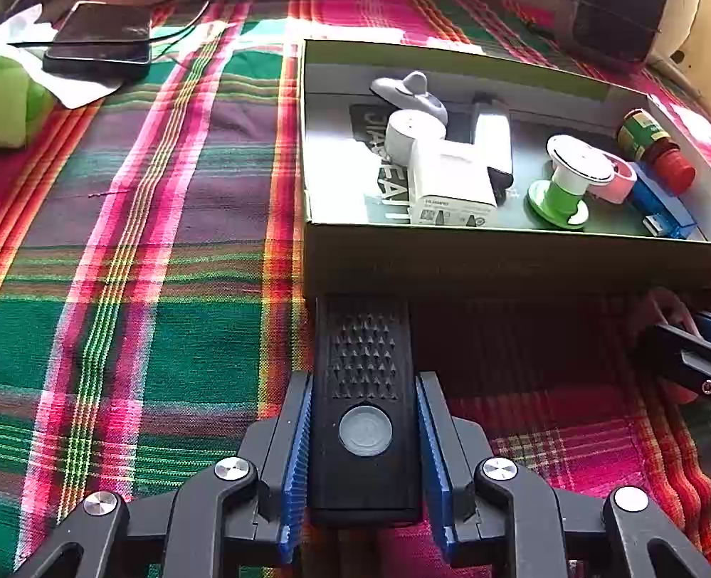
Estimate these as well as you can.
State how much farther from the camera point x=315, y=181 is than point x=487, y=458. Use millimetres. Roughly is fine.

about 104 mm

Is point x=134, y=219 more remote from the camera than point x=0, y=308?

yes

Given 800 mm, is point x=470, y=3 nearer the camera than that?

yes

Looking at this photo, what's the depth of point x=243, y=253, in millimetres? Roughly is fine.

about 160 mm

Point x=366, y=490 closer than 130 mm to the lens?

yes

